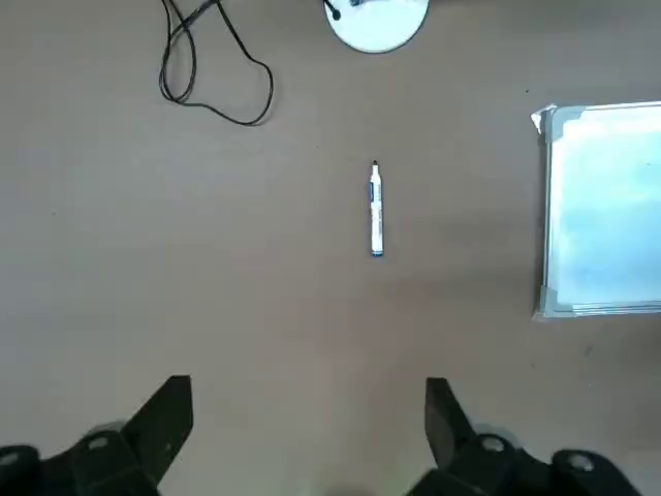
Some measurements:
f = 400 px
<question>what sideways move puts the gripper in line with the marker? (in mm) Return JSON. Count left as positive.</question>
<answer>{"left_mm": -62}</answer>
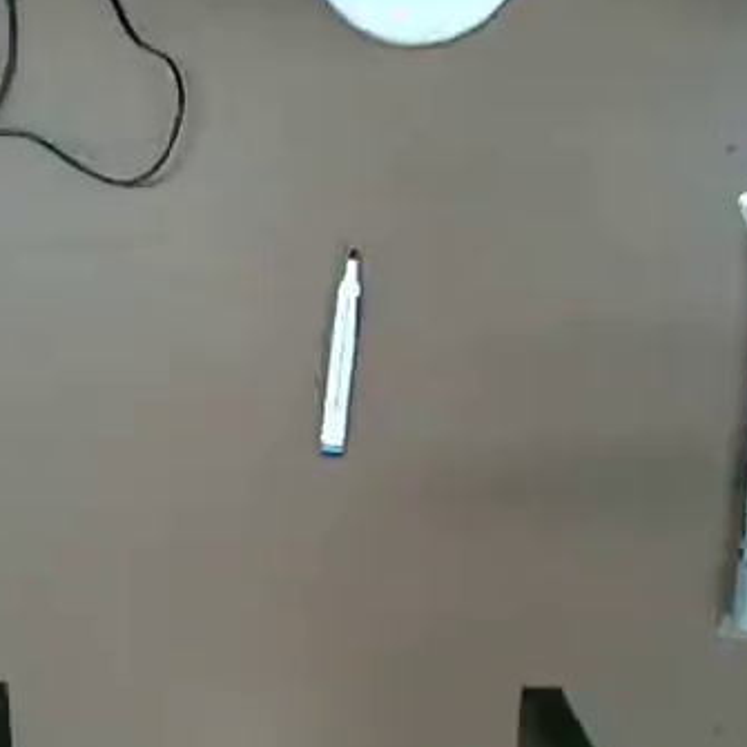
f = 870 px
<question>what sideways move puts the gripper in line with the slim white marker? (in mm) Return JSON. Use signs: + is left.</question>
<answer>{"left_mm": -23}</answer>
